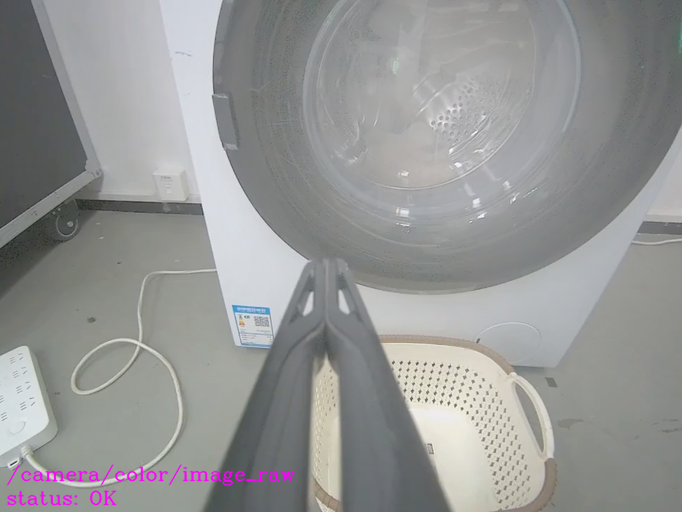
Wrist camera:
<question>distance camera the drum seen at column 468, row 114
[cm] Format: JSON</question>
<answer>{"value_cm": 43.6}</answer>
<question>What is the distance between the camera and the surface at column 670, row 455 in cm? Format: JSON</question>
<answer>{"value_cm": 55.1}</answer>
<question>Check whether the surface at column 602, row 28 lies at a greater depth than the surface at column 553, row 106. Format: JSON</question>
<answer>{"value": false}</answer>
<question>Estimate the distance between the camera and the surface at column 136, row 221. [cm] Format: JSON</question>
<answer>{"value_cm": 114.3}</answer>
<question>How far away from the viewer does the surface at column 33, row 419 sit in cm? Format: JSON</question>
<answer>{"value_cm": 56.1}</answer>
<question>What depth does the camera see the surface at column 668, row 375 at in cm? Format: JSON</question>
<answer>{"value_cm": 67.2}</answer>
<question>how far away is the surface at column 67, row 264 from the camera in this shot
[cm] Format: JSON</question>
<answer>{"value_cm": 95.8}</answer>
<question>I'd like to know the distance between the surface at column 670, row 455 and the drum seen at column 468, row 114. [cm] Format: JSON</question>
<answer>{"value_cm": 64.0}</answer>
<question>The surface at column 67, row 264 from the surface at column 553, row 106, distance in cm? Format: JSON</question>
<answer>{"value_cm": 119.3}</answer>
